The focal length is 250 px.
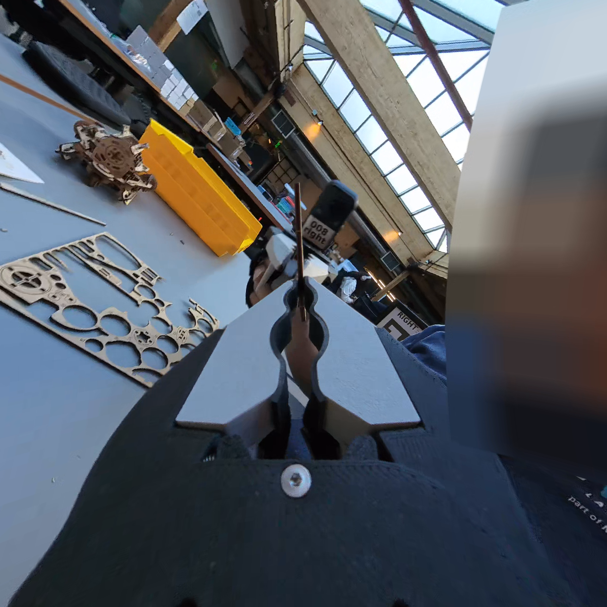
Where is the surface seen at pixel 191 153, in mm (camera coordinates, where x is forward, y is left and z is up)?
(700, 309, 411)

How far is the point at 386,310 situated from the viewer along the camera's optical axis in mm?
1036

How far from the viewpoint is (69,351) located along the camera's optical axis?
195 mm

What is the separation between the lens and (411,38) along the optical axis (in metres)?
4.500

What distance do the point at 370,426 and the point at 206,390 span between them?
46 millimetres

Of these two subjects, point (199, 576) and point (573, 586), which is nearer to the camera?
point (199, 576)

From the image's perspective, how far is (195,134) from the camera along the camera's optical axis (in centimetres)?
376.3

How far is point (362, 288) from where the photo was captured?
4.032m

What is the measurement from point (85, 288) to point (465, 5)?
245.21 inches

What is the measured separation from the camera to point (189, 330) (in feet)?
1.061

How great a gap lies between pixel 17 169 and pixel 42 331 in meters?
0.220

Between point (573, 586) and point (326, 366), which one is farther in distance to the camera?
point (573, 586)

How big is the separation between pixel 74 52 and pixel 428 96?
203.13 inches

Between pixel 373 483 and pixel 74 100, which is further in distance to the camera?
pixel 74 100

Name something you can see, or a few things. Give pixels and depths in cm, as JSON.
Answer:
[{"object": "bin", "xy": [197, 190], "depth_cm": 54.7}, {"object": "wooden model", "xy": [110, 161], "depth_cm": 37.0}, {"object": "table", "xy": [65, 410], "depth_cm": 16.8}]

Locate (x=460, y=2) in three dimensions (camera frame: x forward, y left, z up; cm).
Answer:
(379.0, -233.6, 448.1)

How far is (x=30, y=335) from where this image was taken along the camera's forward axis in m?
0.182

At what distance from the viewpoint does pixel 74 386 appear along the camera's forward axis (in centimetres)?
18.2
